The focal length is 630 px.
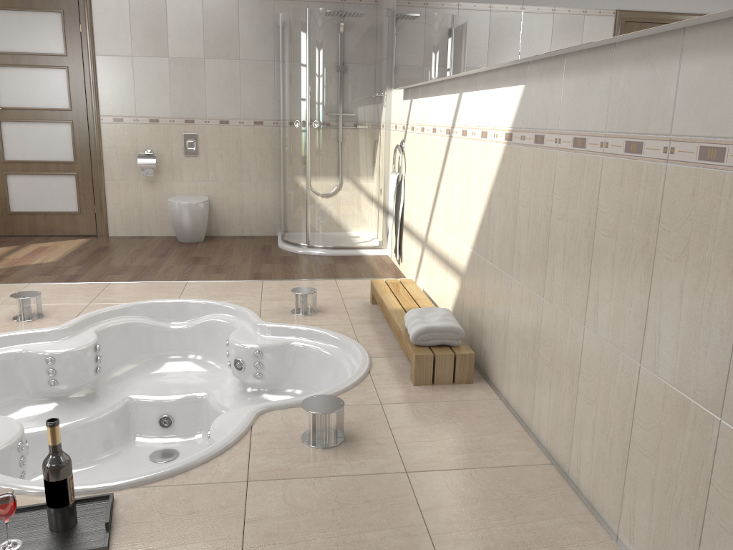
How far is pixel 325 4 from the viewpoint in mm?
5575

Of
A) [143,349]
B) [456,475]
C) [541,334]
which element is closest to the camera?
[456,475]

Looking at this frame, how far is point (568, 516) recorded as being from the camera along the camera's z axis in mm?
1816

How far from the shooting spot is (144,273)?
447 cm

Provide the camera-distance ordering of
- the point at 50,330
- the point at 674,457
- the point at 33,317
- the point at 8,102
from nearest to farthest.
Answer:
the point at 674,457 < the point at 50,330 < the point at 33,317 < the point at 8,102

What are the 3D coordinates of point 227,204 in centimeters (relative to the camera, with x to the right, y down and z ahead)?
(-128, -65, 587)

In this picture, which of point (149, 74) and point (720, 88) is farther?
point (149, 74)

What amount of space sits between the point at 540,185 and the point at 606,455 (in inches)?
36.4

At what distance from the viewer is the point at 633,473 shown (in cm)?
165

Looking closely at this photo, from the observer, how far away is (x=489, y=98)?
272 cm

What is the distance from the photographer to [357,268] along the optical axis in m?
4.76

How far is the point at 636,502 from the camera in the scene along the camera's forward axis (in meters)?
1.64

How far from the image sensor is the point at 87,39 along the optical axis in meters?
5.37

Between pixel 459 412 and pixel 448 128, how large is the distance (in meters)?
1.60

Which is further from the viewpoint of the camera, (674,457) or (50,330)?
(50,330)

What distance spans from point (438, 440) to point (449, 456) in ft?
0.37

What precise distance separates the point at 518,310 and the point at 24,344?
2428 mm

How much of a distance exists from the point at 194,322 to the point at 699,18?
10.2 ft

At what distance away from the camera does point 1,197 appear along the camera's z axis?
5.60 metres

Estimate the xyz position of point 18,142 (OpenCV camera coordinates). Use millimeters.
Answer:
(-3033, -1150, 5529)

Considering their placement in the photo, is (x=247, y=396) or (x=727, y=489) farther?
(x=247, y=396)

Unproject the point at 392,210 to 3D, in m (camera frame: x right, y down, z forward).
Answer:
(0.19, -0.47, 4.56)

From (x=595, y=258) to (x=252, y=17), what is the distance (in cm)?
460
